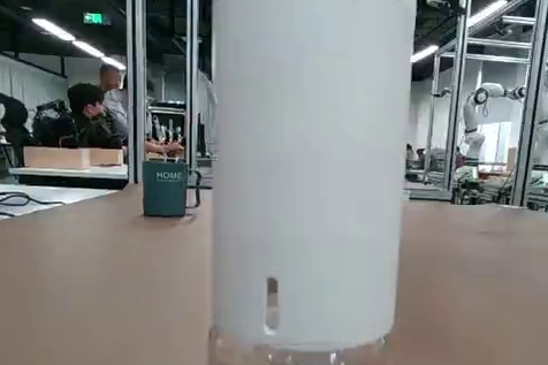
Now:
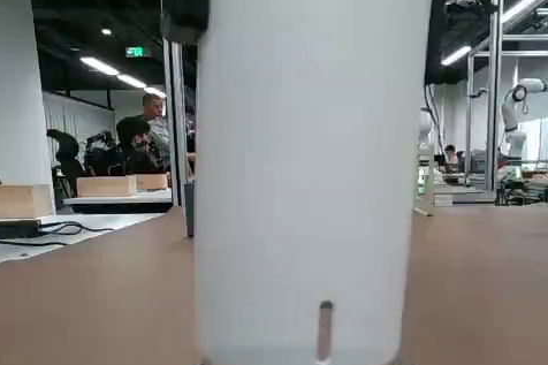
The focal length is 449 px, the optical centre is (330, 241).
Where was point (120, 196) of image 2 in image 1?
[72, 169]
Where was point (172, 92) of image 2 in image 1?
[133, 66]
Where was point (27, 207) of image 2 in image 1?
out of view
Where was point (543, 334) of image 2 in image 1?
[482, 323]
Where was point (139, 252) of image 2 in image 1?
[94, 228]
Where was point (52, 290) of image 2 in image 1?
[0, 261]
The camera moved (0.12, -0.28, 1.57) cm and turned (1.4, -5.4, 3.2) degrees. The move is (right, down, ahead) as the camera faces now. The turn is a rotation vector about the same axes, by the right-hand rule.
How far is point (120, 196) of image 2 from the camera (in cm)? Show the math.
In image 1: (72, 169)
Lens distortion: small
Without the rotation = (72, 169) rotated by (-1.4, 5.4, -3.2) degrees = (123, 196)
Parallax in x = 123 - 120 = 3 px, too small to triangulate
Estimated depth ~ 213.2 cm
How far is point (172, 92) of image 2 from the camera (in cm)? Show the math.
In image 1: (133, 66)
Lens distortion: small
Without the rotation = (133, 66) rotated by (-1.4, 5.4, -3.2) degrees = (174, 94)
Parallax in x = 174 - 172 = 2 px, too small to triangulate
Estimated depth ~ 127.6 cm
